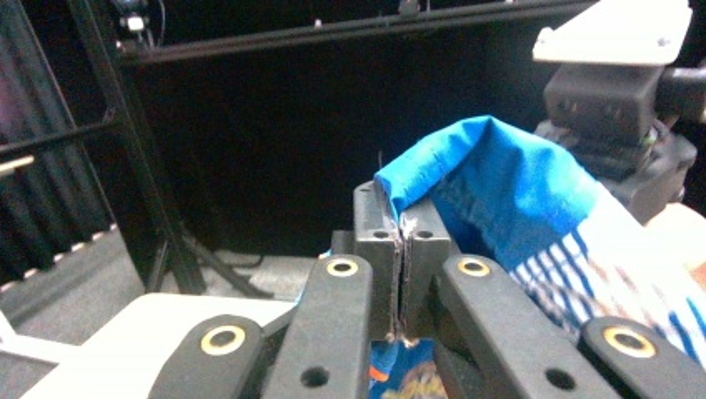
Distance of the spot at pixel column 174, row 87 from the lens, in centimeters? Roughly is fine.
Somewhere near 140 cm.
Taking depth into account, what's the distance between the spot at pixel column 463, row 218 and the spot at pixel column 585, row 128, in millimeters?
That's roughly 120 mm.
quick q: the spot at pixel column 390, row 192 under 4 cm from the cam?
No
